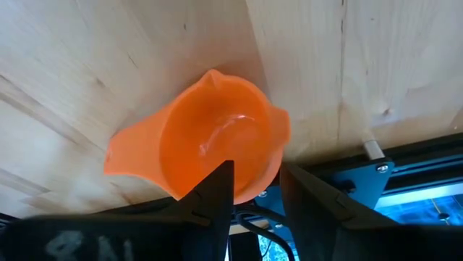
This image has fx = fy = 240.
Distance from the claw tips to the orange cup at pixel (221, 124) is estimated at 5.3 cm.
